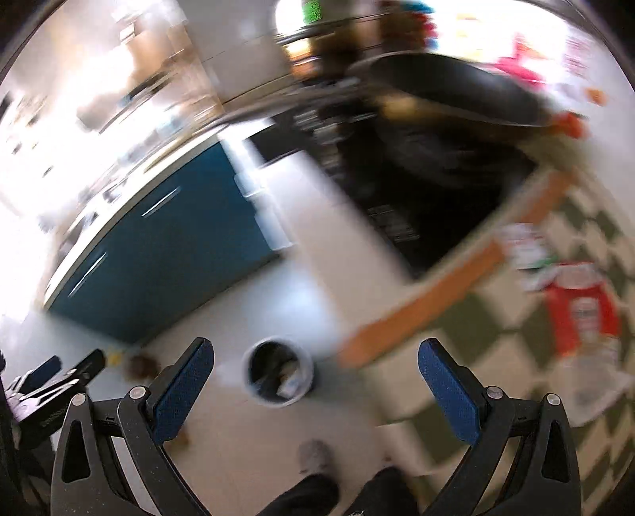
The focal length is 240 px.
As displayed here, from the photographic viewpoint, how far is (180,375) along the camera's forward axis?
77mm

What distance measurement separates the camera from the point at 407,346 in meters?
0.245

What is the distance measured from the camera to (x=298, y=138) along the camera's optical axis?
1.574ft

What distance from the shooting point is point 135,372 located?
0.974 metres

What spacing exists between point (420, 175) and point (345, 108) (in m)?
0.265

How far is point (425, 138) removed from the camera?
12.07 inches

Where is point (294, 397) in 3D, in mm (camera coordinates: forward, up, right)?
(735, -420, -72)

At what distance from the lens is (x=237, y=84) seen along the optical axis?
0.616 m

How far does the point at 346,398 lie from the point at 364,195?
83.1 centimetres

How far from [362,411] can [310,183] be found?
2.838 feet

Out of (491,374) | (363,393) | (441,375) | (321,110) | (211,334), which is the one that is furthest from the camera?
(211,334)

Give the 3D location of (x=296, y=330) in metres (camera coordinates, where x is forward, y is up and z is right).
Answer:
(1.083, -0.275, -0.091)

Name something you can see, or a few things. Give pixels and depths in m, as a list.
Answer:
- checkered tablecloth (496,318): 0.230 m

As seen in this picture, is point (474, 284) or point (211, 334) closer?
point (474, 284)

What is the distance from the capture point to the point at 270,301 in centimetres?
118.3

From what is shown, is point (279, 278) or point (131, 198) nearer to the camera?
point (131, 198)

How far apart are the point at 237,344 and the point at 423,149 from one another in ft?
3.628

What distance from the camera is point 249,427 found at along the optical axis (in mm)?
904
